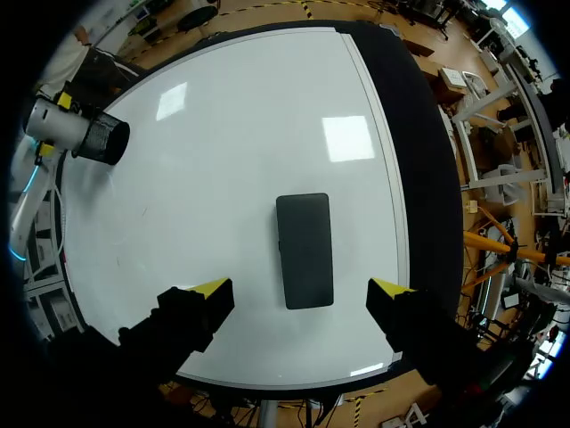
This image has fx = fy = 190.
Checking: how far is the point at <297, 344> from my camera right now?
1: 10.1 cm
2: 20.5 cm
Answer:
2
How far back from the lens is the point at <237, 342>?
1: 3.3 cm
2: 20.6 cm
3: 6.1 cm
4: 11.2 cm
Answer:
2
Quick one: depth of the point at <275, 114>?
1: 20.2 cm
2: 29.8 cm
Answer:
1
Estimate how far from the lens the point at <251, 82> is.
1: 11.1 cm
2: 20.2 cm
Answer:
2
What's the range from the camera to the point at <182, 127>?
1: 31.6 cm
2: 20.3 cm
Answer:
2
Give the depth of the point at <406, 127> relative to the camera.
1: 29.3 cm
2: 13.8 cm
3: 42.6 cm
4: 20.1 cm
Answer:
4
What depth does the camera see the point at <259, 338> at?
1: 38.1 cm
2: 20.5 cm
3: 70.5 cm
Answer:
2
